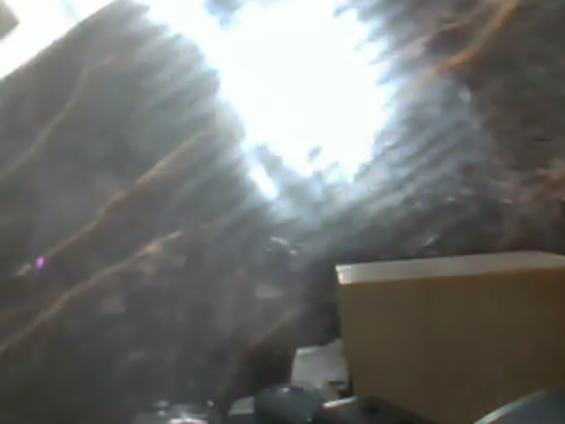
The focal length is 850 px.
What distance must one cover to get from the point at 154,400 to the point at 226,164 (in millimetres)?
99

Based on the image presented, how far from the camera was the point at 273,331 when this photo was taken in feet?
1.127

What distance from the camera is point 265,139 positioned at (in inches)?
13.40

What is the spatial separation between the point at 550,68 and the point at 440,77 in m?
0.044

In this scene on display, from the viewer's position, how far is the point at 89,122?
343mm

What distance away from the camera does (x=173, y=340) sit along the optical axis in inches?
13.60

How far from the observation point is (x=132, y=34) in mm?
341

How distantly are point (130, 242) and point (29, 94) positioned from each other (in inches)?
2.84

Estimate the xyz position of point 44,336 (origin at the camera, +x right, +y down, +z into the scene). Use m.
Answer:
(-0.095, 0.050, 0.347)

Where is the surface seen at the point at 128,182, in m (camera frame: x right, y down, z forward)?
(-0.062, -0.012, 0.344)

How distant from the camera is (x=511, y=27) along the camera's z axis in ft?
1.096

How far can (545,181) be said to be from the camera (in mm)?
336

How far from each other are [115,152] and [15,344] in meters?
0.086

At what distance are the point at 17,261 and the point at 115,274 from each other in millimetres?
39

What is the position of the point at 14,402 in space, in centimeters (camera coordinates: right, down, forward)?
(-10.7, 7.6, 34.9)

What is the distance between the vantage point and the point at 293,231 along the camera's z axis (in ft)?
1.120

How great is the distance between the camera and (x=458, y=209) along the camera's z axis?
0.338 meters

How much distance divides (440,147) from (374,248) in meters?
0.048
